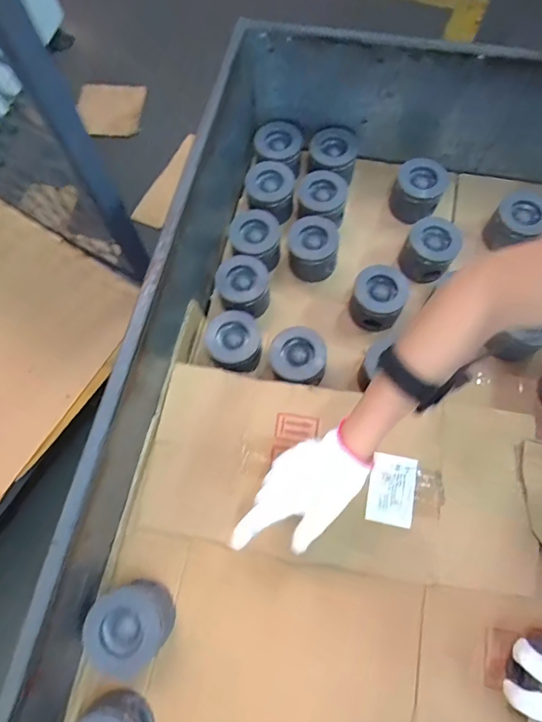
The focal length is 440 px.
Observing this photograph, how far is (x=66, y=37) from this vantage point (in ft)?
5.422

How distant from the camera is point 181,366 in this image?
0.679 meters

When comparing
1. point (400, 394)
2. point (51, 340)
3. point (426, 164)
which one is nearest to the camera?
point (400, 394)

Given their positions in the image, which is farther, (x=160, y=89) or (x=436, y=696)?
(x=160, y=89)

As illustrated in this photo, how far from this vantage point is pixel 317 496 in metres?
0.487

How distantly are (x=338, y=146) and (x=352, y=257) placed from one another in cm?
21.0

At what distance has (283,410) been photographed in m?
0.655

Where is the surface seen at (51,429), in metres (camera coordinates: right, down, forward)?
(-0.515, 0.160, 1.034)

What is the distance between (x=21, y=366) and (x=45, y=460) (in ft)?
0.751

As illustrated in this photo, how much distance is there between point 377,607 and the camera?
1.899 feet

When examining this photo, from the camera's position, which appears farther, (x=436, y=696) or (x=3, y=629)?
(x=3, y=629)

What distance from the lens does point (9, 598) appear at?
3.692 feet

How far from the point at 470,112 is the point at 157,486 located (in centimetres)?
79.9

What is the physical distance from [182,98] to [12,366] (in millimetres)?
1021

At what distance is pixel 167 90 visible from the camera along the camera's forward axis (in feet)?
4.811

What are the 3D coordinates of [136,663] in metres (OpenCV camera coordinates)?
(-0.159, 0.356, 0.519)

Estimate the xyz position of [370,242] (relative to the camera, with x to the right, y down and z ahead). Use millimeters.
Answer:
(195, -233, 868)

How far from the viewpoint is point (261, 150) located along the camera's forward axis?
0.848 metres

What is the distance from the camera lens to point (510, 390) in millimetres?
735

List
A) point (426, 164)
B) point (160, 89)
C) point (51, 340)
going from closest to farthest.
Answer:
point (426, 164), point (51, 340), point (160, 89)

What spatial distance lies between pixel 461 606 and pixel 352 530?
164 mm

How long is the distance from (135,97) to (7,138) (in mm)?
859

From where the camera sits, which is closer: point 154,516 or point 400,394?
point 400,394
